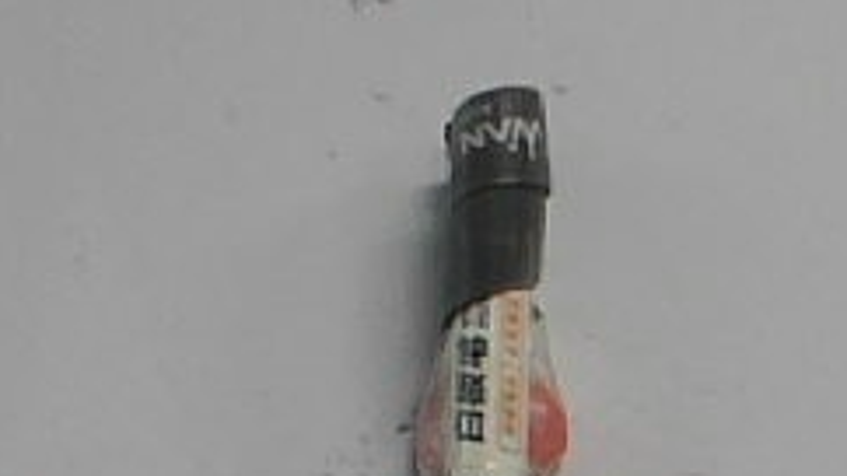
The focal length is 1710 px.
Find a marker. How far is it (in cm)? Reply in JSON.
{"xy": [491, 421], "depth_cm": 32.3}
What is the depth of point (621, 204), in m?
0.358
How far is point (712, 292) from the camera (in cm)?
35.4
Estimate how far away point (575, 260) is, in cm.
35.6
